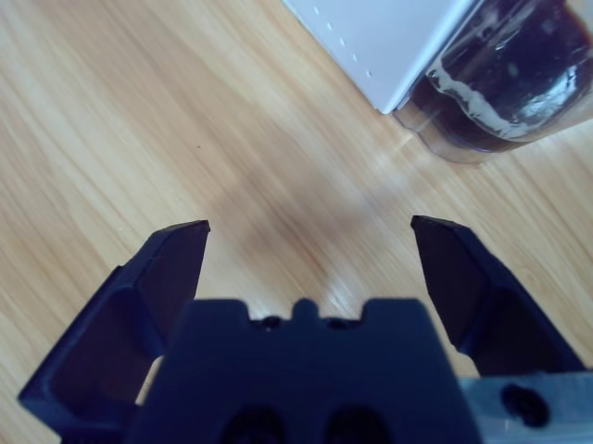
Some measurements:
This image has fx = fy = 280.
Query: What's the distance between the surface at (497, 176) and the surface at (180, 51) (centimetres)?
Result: About 22.2 cm apart.
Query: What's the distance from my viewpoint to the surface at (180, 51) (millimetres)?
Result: 176 mm from the camera.
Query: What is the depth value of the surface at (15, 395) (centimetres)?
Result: Roughly 17.0 cm from the viewpoint.
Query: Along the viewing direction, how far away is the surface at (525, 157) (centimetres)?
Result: 18.1 cm or so.
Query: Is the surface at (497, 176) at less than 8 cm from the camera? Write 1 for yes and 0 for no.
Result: 0
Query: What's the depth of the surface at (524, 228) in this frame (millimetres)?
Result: It's roughly 181 mm from the lens.
